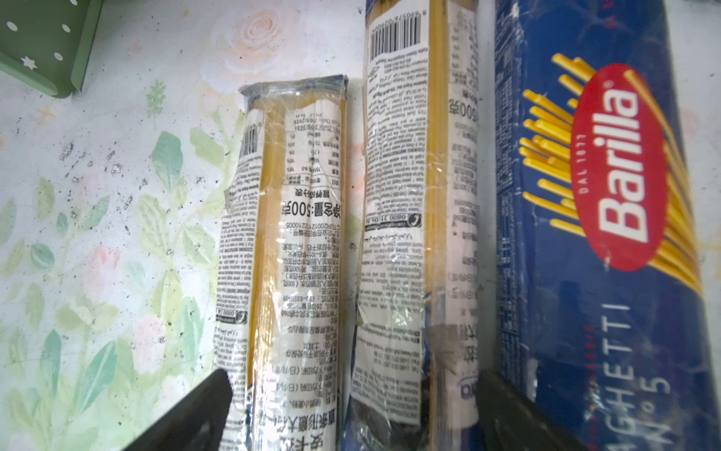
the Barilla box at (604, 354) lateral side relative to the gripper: right
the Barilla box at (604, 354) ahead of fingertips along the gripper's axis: 6 millimetres
